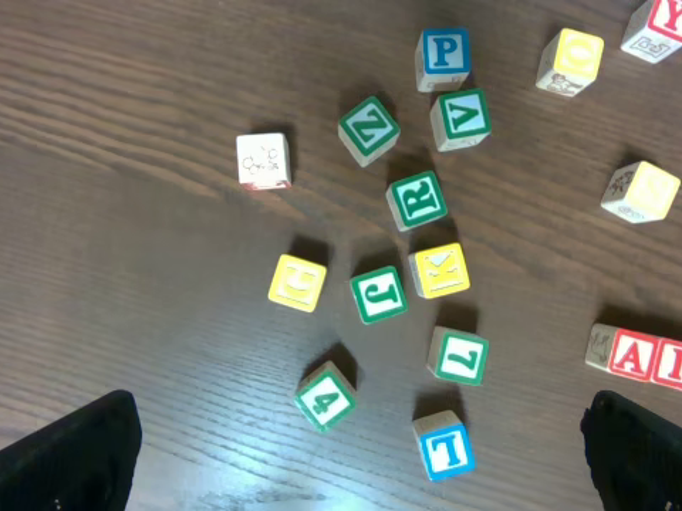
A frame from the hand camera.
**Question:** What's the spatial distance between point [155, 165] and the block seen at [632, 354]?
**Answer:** They're about 34.2 centimeters apart.

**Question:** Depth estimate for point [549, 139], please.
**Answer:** I'd estimate 32.3 centimeters.

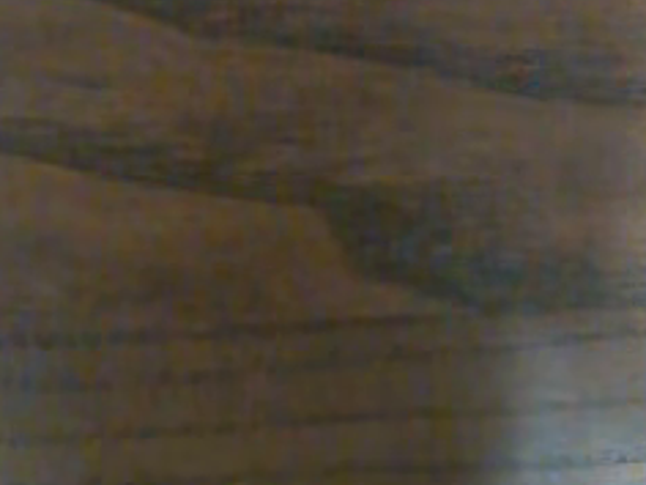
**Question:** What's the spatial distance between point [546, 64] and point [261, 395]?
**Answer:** They're about 4.2 centimeters apart.

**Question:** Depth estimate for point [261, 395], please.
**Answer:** I'd estimate 8.9 centimeters.

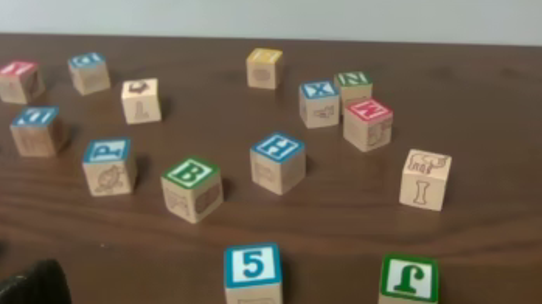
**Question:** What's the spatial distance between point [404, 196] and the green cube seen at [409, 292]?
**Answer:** They're about 10.6 centimeters apart.

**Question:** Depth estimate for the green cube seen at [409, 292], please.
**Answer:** I'd estimate 26.0 centimeters.

